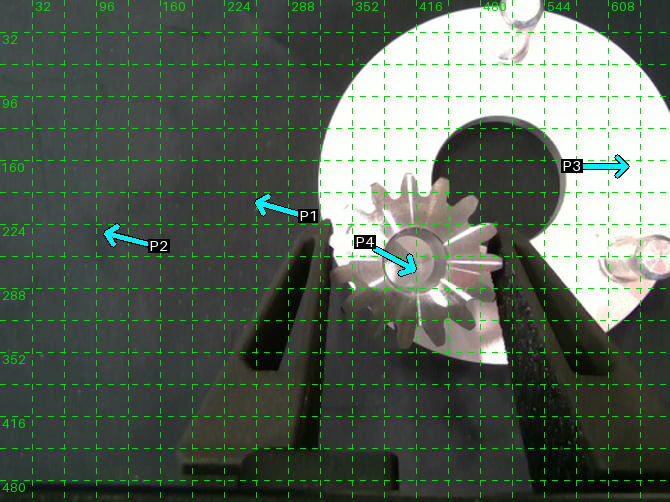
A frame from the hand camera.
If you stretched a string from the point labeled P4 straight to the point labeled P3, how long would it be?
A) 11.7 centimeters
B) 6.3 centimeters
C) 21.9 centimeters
A
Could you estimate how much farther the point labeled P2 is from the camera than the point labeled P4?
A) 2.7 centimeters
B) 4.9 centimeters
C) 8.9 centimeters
C
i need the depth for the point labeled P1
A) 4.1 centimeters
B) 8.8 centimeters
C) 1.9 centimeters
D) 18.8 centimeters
D
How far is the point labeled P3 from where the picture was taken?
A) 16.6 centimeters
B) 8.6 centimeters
A
